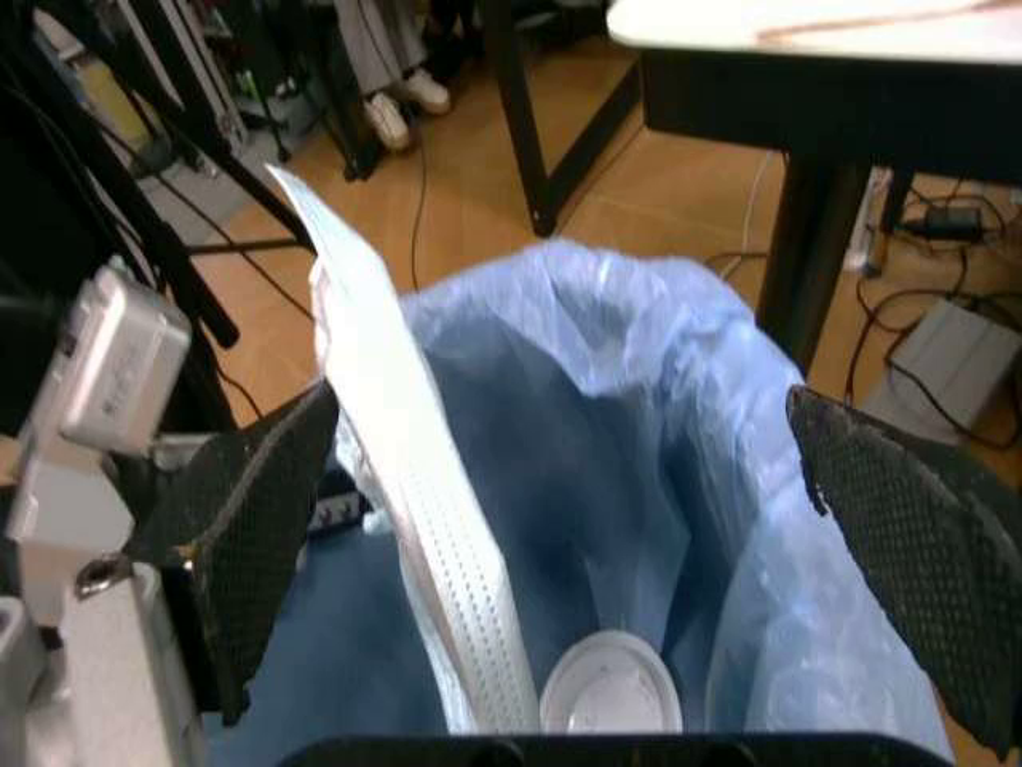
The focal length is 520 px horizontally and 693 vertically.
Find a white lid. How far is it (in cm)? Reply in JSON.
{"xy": [615, 691], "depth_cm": 31.3}
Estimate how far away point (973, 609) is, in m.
0.068
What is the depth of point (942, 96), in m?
0.190
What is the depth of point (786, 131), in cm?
24.1
